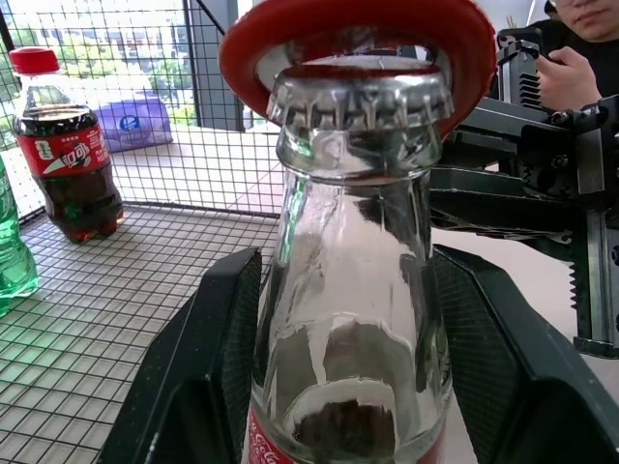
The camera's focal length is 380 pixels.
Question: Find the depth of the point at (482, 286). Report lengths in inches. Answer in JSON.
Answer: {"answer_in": 3.0}

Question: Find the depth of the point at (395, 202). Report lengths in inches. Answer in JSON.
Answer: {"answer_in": 3.0}

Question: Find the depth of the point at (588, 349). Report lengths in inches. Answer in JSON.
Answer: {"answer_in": 4.1}

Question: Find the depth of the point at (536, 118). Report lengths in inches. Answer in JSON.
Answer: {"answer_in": 4.6}

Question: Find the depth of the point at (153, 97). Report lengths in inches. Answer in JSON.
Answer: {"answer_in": 21.5}

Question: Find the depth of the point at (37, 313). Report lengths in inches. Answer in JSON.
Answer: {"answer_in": 10.2}

